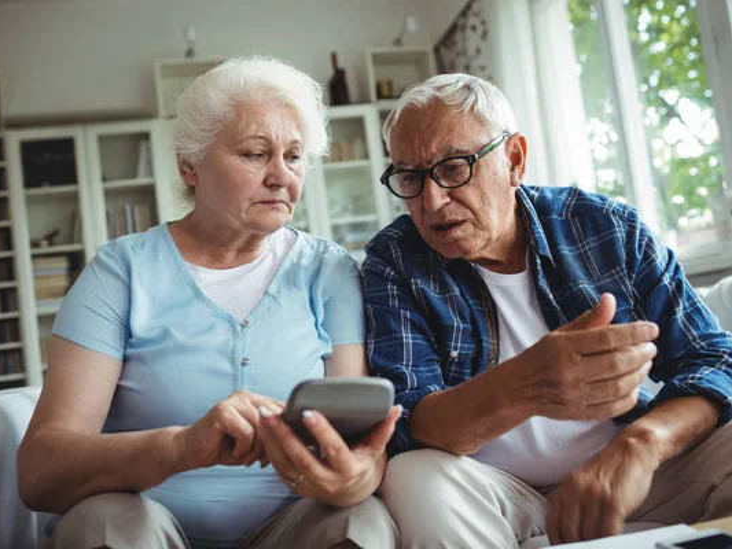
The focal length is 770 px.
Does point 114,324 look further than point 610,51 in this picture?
No

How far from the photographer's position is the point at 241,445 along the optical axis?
102 centimetres

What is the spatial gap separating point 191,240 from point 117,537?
663 mm

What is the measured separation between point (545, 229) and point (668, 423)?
1.45 feet

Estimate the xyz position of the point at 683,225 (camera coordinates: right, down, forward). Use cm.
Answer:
(142, -22, 343)

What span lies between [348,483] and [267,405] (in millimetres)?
150

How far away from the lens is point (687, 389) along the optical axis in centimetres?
123

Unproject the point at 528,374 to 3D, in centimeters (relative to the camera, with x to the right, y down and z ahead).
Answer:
(23, 14, 108)

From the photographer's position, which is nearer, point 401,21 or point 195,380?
point 195,380

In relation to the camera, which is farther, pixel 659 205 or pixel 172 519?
pixel 659 205

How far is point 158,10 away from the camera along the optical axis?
527 cm

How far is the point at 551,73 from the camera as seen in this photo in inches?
163

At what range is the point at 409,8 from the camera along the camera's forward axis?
18.1 ft

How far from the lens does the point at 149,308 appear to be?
1.38 metres

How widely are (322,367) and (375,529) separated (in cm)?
42

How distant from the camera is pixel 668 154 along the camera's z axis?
347cm

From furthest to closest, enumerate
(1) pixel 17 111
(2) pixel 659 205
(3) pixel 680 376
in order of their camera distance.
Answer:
(1) pixel 17 111 > (2) pixel 659 205 > (3) pixel 680 376

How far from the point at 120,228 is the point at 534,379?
13.4 ft

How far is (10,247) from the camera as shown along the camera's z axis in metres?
4.67

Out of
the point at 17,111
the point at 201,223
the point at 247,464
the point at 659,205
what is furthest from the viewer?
the point at 17,111

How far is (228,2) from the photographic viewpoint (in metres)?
5.34

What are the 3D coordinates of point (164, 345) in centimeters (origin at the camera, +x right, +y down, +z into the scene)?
(-35, 12, 135)

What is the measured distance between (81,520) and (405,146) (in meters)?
0.83
